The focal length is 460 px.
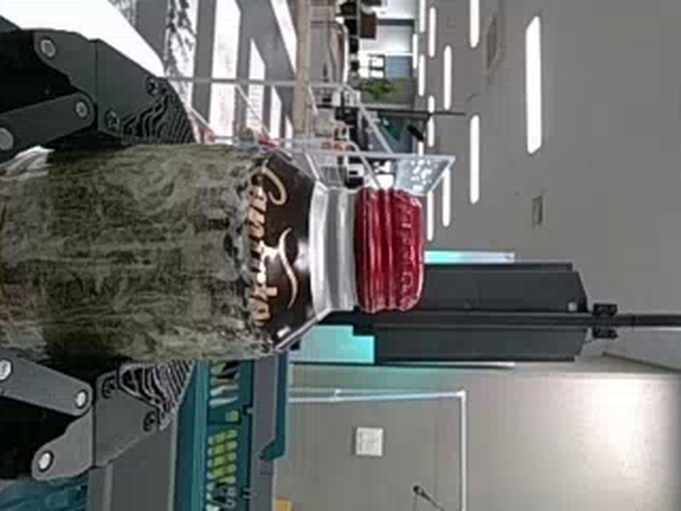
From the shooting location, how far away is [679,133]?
7.794 feet

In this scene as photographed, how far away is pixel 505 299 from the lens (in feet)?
4.90

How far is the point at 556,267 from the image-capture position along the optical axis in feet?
5.20

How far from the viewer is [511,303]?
148.4 centimetres

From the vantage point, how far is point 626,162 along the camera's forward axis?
9.309 feet

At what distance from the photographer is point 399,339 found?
153.1 cm

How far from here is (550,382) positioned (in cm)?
216.5

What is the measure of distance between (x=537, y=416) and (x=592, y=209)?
69.21 inches

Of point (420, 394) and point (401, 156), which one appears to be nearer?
point (401, 156)

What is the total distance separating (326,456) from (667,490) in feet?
5.30

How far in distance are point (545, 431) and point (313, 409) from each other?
1.11 metres

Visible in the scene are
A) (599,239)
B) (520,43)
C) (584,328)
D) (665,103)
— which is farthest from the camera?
(520,43)

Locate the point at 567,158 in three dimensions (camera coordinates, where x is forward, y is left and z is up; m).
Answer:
(3.666, -1.856, 0.793)

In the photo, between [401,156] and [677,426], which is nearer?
[401,156]

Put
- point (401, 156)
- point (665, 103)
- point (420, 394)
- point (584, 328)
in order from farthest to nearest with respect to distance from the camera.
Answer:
1. point (665, 103)
2. point (420, 394)
3. point (401, 156)
4. point (584, 328)

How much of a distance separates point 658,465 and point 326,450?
1.58 meters

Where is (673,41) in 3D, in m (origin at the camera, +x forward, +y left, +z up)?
(2.472, -1.872, 1.204)

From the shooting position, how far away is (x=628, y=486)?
2094mm

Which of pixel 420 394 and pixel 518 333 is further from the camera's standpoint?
pixel 420 394

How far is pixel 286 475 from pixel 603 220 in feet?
8.45

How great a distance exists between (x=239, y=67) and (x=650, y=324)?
3.87m

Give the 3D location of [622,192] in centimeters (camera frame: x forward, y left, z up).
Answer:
(286.3, -181.6, 40.4)

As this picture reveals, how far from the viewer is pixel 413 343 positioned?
154.4 cm
